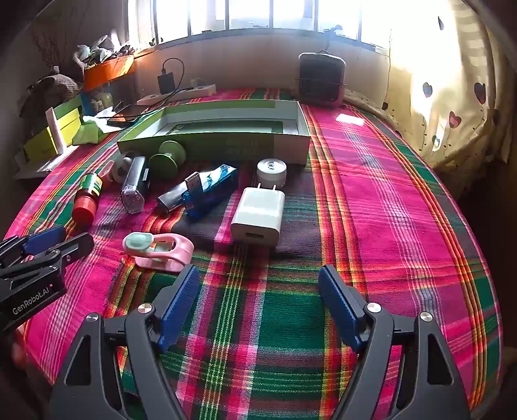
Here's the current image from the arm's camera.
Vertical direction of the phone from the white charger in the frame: up
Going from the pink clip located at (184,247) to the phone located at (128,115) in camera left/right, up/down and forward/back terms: 269 mm left, 266 mm up and 247 mm forward.
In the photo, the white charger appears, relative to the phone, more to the right.
